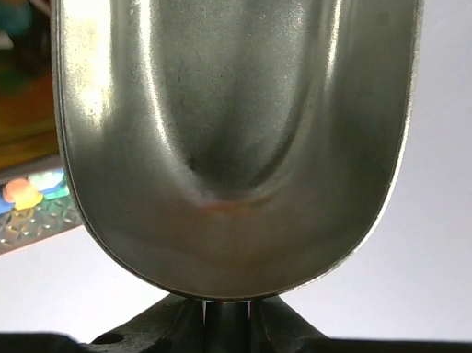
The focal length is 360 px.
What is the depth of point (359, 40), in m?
0.10
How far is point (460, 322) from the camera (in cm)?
42.6
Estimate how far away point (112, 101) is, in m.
0.10
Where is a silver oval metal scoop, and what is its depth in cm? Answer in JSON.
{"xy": [232, 127], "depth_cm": 11.1}
